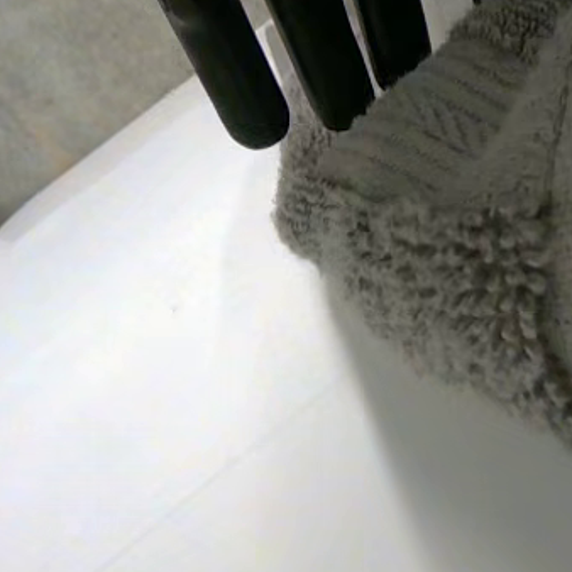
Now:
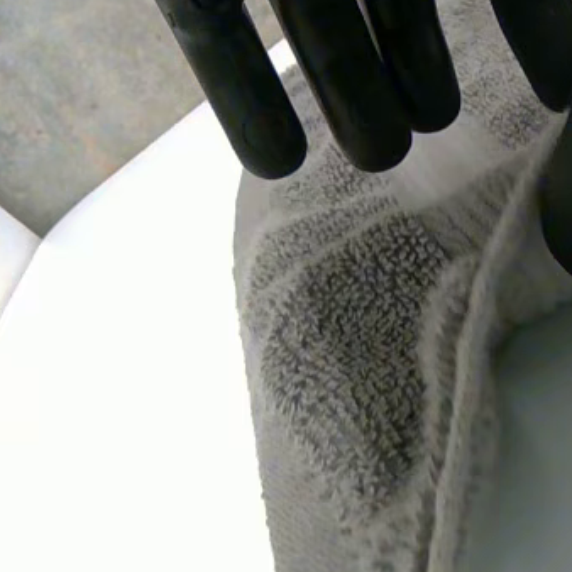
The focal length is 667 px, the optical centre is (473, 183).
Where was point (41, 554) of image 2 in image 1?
out of view
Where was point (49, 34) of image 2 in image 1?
[3, 30]
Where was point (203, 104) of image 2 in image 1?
[162, 101]
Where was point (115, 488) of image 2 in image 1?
[5, 508]
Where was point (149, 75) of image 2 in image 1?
[105, 72]
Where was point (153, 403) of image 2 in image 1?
[55, 421]
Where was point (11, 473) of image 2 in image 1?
out of view
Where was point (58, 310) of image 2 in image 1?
out of view
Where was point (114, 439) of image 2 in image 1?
[13, 456]
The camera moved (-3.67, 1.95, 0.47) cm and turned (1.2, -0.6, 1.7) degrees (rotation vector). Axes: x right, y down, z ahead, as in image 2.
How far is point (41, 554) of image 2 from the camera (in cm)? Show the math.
In image 1: out of view, so can't triangulate
Depth by eye ≈ 22.6 cm
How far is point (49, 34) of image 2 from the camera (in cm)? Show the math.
In image 1: (3, 30)
Lens distortion: too large to triangulate
Depth by eye ≈ 56.2 cm
